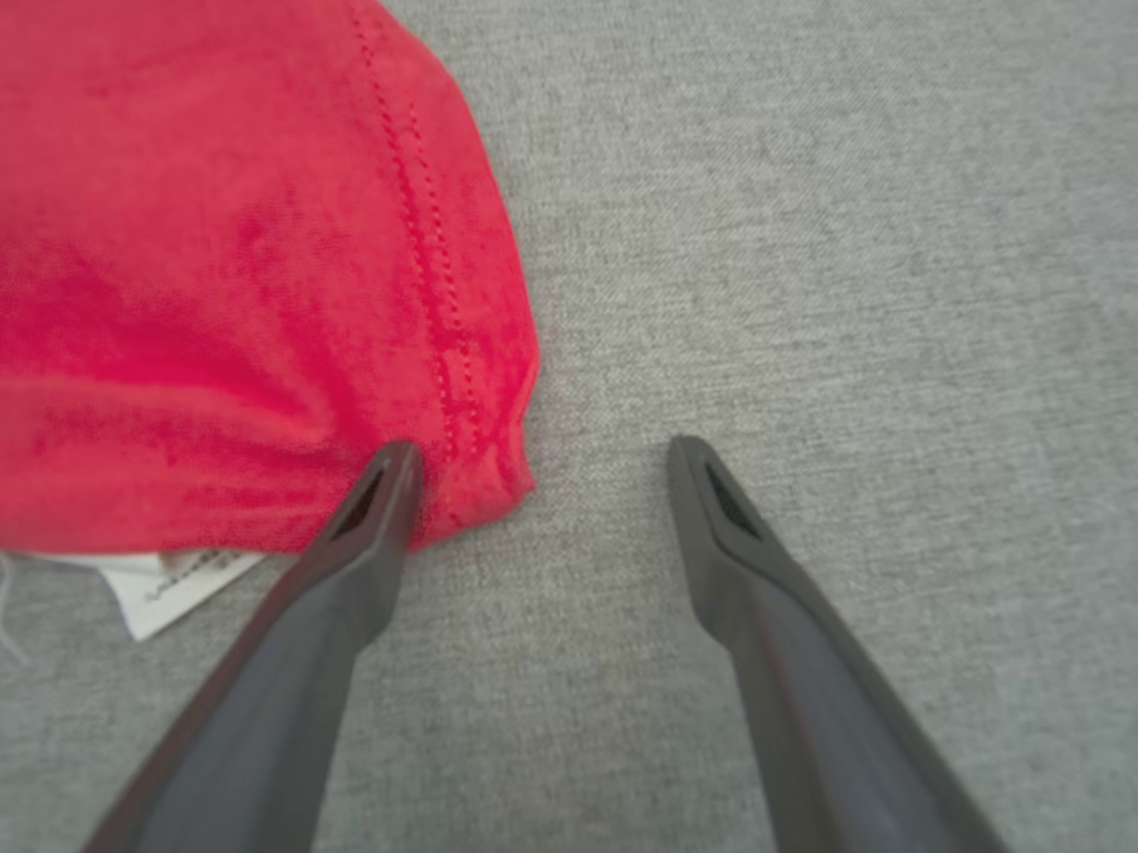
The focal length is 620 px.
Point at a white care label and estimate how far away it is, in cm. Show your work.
Position in the image: (169, 584)
Opposite edges: (152, 555), (155, 635)
Size in the image = √((155 - 152)² + (635 - 555)²) = 80 px
Physical size ≈ 1.2 cm
Depth = focal length × physical size / size in the image = 620 × 1.2 / 80 = 9.3 cm
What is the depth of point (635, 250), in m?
0.113
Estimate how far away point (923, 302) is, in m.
0.110
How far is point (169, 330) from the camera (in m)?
0.101
